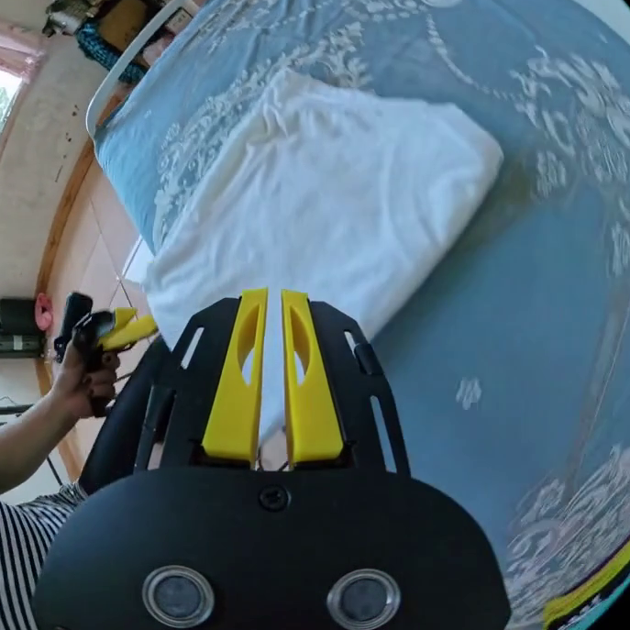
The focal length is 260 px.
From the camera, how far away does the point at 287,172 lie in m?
0.299

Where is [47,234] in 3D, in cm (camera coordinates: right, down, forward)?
(-350.1, -103.7, 207.6)

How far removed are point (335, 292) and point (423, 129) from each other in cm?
21.8

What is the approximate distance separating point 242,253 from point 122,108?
0.834m

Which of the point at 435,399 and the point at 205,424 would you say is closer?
the point at 205,424

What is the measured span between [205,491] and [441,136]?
34.7 centimetres

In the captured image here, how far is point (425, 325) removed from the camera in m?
0.267

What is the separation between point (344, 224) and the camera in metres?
0.276

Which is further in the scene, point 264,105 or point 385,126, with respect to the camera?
point 264,105

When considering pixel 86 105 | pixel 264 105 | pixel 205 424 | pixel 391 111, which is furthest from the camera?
pixel 86 105

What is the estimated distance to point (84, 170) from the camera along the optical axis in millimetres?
1983

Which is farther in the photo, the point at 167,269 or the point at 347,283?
the point at 167,269

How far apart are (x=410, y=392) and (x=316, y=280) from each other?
0.531ft

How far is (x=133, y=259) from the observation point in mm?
1541

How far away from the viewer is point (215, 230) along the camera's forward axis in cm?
32.6

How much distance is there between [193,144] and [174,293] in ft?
1.016

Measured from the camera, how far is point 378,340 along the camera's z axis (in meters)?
0.287

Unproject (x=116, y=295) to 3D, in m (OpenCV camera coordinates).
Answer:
(-1.533, -0.134, 1.614)

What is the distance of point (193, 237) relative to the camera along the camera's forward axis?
333mm

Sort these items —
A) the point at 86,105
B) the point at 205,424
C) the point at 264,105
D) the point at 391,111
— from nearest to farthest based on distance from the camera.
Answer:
the point at 205,424 → the point at 391,111 → the point at 264,105 → the point at 86,105

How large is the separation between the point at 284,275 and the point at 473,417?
267mm

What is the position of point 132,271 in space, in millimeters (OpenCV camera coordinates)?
(-1311, -303, 1536)

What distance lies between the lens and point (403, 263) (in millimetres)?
254
